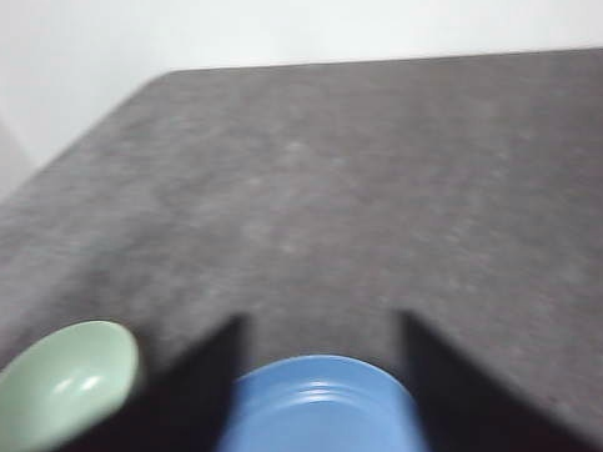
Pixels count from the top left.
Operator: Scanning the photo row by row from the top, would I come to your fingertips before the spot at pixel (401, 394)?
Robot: yes
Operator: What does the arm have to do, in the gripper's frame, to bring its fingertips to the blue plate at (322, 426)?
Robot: right 2 mm, down 221 mm, forward 204 mm
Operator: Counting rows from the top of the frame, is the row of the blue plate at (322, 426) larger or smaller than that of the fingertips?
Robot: larger
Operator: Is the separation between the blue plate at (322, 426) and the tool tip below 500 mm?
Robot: yes
